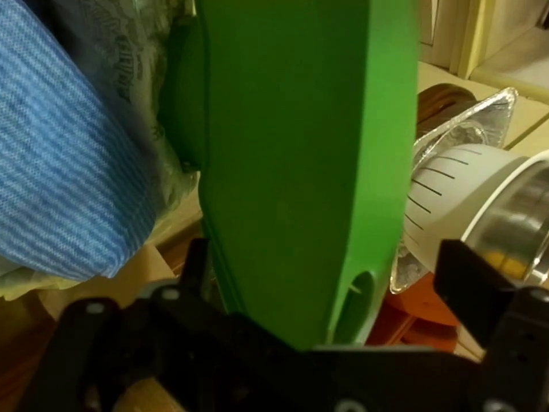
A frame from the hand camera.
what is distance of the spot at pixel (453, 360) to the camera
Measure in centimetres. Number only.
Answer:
9.6
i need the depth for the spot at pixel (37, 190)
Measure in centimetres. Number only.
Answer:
23.3
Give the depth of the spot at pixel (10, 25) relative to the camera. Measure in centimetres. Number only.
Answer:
19.8
